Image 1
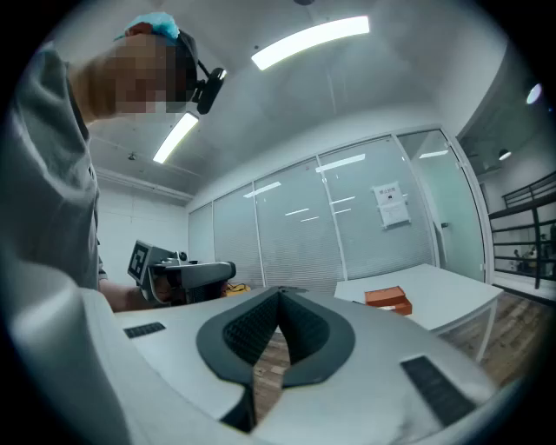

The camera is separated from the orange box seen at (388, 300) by 56 centimetres.
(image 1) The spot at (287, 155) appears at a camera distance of 191 centimetres.
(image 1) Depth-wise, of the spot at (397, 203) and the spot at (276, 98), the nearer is the spot at (397, 203).
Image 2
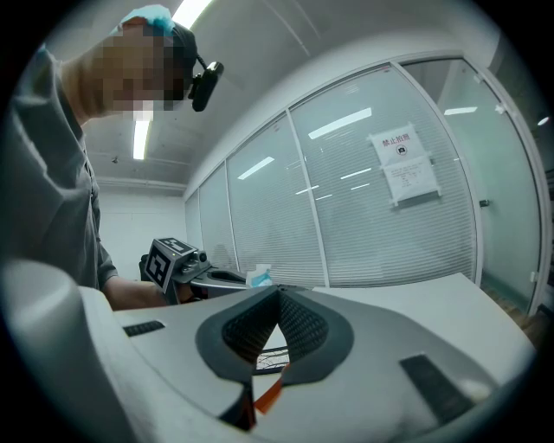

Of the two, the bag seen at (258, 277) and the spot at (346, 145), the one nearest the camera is the bag seen at (258, 277).
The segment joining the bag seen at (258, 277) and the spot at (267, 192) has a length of 113 centimetres.
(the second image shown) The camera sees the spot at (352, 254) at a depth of 80 centimetres.
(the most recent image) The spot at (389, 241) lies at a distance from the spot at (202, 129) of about 344 centimetres.
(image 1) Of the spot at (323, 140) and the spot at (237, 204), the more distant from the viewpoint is the spot at (237, 204).
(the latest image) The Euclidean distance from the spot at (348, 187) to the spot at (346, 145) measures 31 centimetres.
